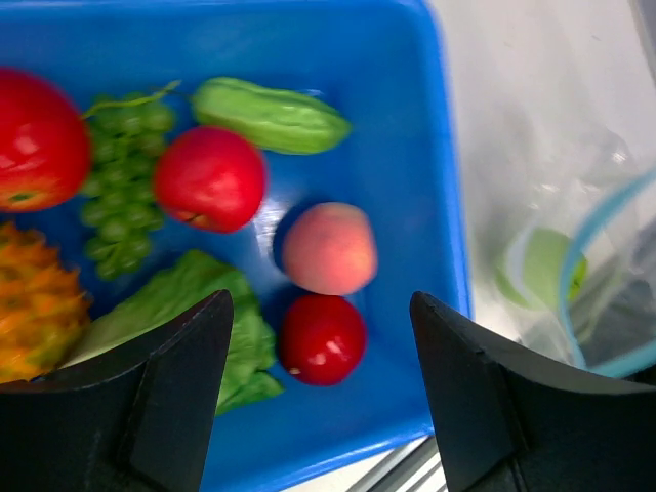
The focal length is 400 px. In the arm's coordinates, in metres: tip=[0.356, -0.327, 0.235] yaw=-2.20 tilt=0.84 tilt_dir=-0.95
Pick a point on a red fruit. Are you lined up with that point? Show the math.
Red fruit: at (210, 174)
Spot straight below the gripper: (245, 252)
Gap right in the picture ≈ -0.033 m
Gap up in the picture ≈ 0.059 m
Picture right, in the arm's axes = (cos(yaw), sin(yaw)) = (cos(-2.20), sin(-2.20)) = (-0.589, -0.808)
Picture up, in the arm's axes = (-sin(yaw), cos(yaw)) = (0.808, -0.589)
Move = gap right * picture right + gap up * picture up = -0.033 * (-0.589, -0.808) + 0.059 * (0.808, -0.589) = (0.067, -0.008) m
New position = tip + move = (0.356, -0.327) + (0.067, -0.008) = (0.423, -0.335) m
Distance to move = sqrt(0.067^2 + (-0.008)^2) = 0.067 m
Lined up (within 0.02 m)? 0.067 >= 0.02, so no
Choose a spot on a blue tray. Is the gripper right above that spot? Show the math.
Blue tray: at (367, 55)
Spot straight below the gripper: (245, 252)
Gap right in the picture ≈ 0.081 m
Gap up in the picture ≈ 0.153 m
Picture right, in the arm's axes = (cos(yaw), sin(yaw)) = (cos(-2.20), sin(-2.20)) = (-0.589, -0.808)
Picture up, in the arm's axes = (-sin(yaw), cos(yaw)) = (0.808, -0.589)
Move = gap right * picture right + gap up * picture up = 0.081 * (-0.589, -0.808) + 0.153 * (0.808, -0.589) = (0.076, -0.156) m
New position = tip + move = (0.356, -0.327) + (0.076, -0.156) = (0.432, -0.483) m
Distance to move = sqrt(0.076^2 + (-0.156)^2) = 0.174 m
Lined up (within 0.02 m)? 0.174 >= 0.02, so no
